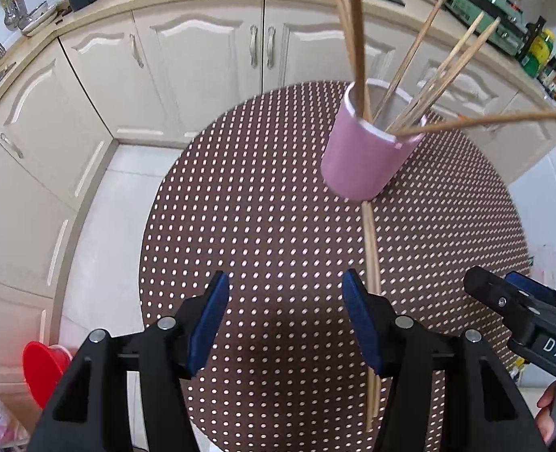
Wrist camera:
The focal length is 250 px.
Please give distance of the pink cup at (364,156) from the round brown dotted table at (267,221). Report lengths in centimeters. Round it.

Around 12cm.

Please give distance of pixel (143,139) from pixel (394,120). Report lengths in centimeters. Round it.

Around 119cm.

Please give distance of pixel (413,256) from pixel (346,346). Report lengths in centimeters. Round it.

Around 12cm.

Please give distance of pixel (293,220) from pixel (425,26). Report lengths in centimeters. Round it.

Around 25cm.

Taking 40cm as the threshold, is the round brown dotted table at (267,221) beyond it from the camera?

Nope.

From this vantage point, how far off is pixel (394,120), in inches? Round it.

8in, roughly.

